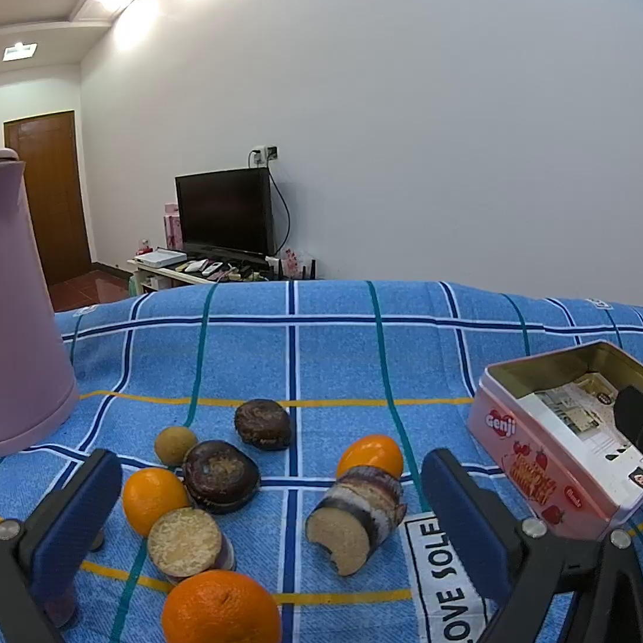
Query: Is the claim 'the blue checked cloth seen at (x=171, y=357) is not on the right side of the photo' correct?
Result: Yes.
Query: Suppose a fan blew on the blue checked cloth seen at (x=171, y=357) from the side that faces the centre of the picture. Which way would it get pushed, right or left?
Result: Left.
